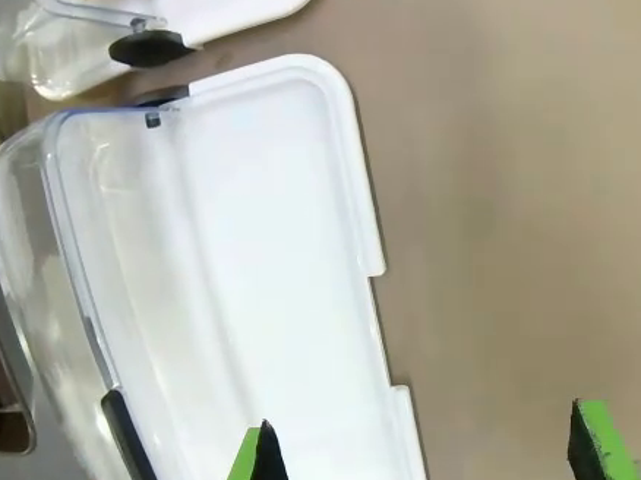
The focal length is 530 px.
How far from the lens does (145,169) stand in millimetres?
421

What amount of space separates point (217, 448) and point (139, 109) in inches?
12.05

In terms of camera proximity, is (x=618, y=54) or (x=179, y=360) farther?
(x=179, y=360)

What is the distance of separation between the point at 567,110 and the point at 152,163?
333 millimetres

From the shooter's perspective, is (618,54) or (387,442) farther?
(387,442)

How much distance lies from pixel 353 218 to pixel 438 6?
179 millimetres

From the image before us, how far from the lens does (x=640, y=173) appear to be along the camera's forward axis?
37.1 centimetres

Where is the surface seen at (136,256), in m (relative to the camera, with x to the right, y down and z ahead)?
(-0.158, 0.013, 0.438)

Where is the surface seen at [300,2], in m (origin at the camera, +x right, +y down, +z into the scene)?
(-0.017, -0.178, 0.373)

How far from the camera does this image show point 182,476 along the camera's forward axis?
460 mm

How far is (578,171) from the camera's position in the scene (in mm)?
384

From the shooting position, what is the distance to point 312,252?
418 millimetres

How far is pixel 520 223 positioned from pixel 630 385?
0.601 ft

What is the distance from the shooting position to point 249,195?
0.414m

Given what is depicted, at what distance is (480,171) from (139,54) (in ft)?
0.922

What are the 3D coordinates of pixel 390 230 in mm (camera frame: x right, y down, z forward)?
(54, -8, 413)

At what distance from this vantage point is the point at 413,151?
1.313 feet

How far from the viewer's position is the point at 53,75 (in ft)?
1.373

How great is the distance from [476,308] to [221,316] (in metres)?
0.210

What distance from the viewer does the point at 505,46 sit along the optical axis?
1.234 feet
